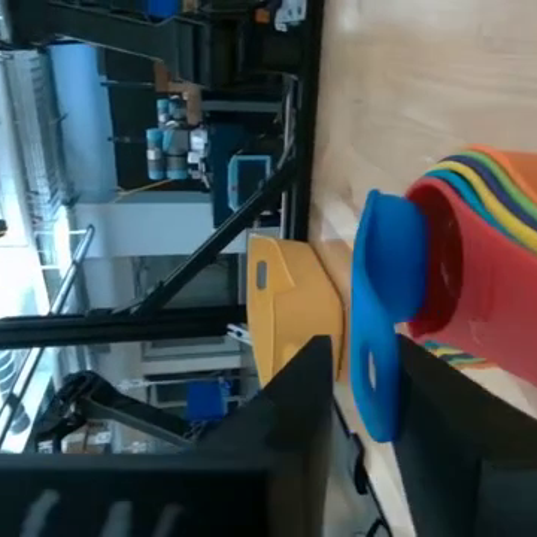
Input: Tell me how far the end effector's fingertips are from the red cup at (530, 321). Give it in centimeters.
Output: approx 5.6 centimeters
